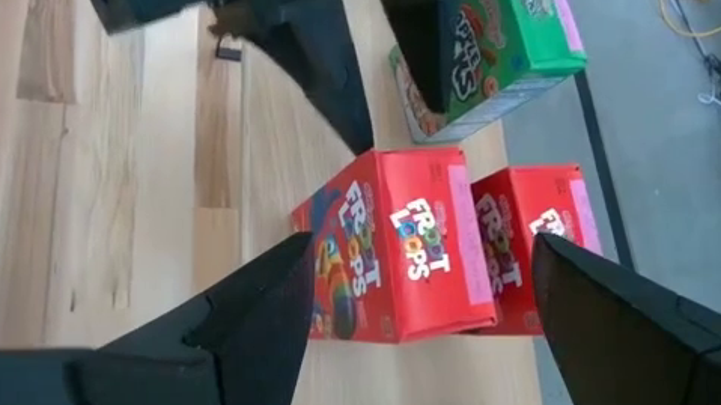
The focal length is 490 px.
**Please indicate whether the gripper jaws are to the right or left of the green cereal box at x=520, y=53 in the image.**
left

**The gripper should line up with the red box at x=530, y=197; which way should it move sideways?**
right

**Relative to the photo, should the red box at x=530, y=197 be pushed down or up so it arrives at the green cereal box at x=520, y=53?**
up

